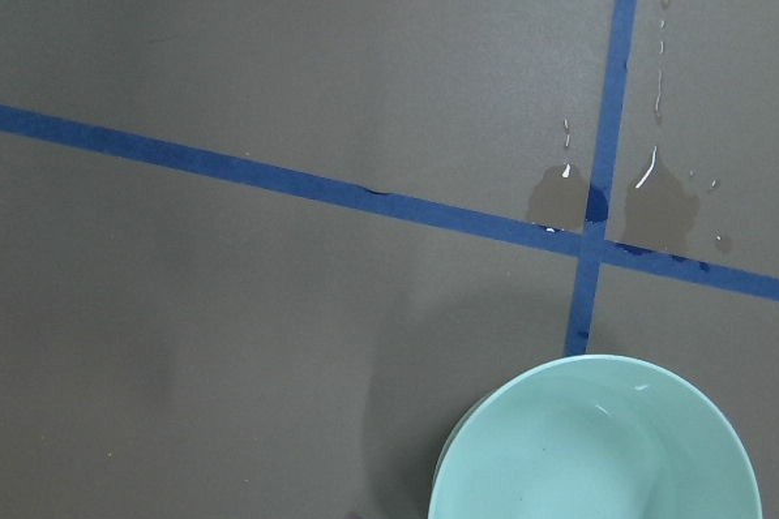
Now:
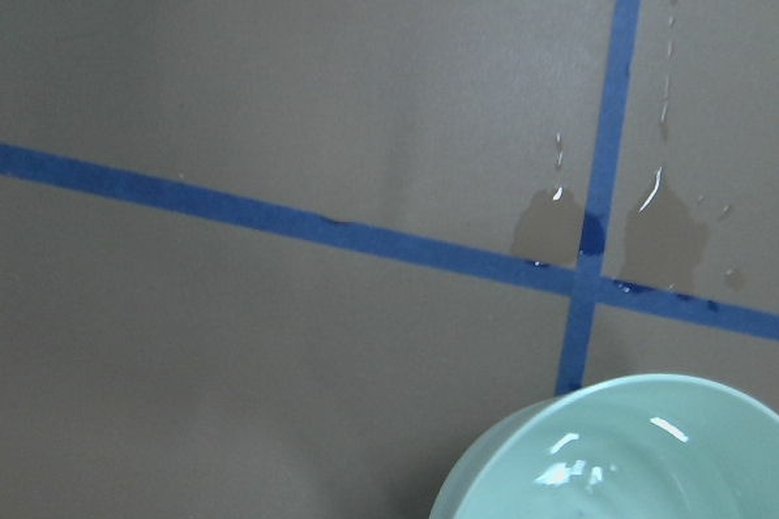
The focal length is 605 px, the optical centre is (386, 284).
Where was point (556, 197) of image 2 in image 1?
[565, 173]
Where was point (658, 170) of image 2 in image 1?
[653, 149]
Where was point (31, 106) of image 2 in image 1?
[125, 96]
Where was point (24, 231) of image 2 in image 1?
[118, 199]
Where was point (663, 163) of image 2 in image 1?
[658, 144]
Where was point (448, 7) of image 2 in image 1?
[470, 13]
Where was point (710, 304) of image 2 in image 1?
[701, 265]
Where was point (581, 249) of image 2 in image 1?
[587, 217]
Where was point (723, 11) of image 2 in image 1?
[708, 14]
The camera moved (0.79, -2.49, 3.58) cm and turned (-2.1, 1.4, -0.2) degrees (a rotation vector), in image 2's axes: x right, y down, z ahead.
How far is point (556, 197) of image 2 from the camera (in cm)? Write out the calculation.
Same point in image 1: (565, 173)
Lens distortion: small
Without the rotation = (565, 173) rotated by (2.1, -1.4, 0.2) degrees = (551, 151)
Parallax in y = 151 - 197 = -46 px
Pixels from centre = 151 - 284 = -133 px
Depth = (focal length * move down - pixels from centre * move ahead) / parallax = (605 * (-2.49) - (-133) * 3.58) / (-46) = (-1506.45 - (-476.14)) / (-46) = -1030.31 / (-46) = 22.4 cm
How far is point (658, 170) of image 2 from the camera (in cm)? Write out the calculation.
Same point in image 1: (653, 149)
Lens distortion: small
Without the rotation = (653, 149) rotated by (2.1, -1.4, 0.2) degrees = (638, 128)
Parallax in y = 128 - 170 = -42 px
Pixels from centre = 128 - 284 = -156 px
Depth = (focal length * move down - pixels from centre * move ahead) / parallax = (605 * (-2.49) - (-156) * 3.58) / (-42) = (-1506.45 - (-558.48)) / (-42) = -947.97 / (-42) = 22.6 cm
